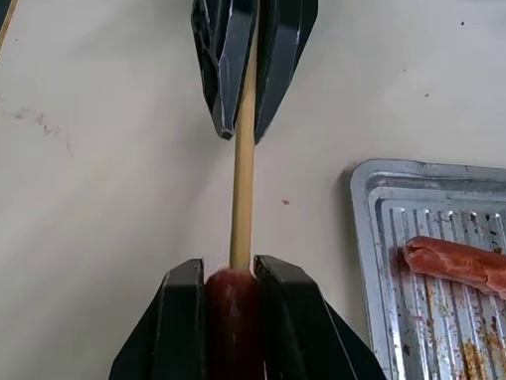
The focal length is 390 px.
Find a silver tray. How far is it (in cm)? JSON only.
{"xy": [452, 346], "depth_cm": 17.5}
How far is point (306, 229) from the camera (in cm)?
19.3
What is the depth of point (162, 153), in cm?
19.2
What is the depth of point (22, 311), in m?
0.159
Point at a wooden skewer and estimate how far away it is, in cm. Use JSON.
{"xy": [245, 126], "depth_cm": 10.8}
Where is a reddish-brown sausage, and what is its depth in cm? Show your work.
Pixel: (503, 276)
Opposite edges: (467, 284), (475, 249)
Size in the image = sqrt((475 - 467)^2 + (284 - 249)^2) = 36 px
Physical size ≈ 1.6 cm
Depth = focal length * physical size / size in the image = 390 * 1.6 / 36 = 17.3 cm
